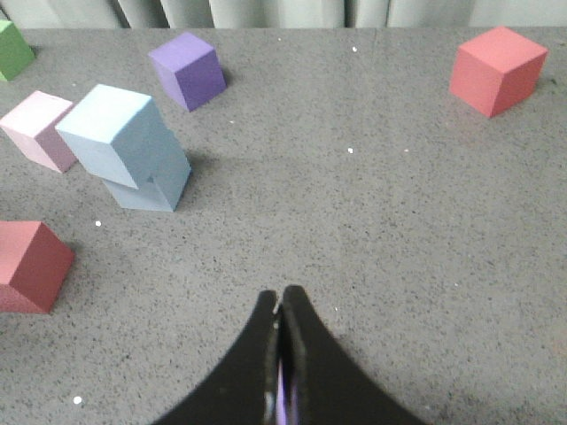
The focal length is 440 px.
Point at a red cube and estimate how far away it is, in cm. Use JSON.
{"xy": [495, 69], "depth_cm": 43.3}
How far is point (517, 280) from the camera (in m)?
0.362
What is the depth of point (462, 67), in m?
0.471
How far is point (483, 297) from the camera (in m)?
0.357
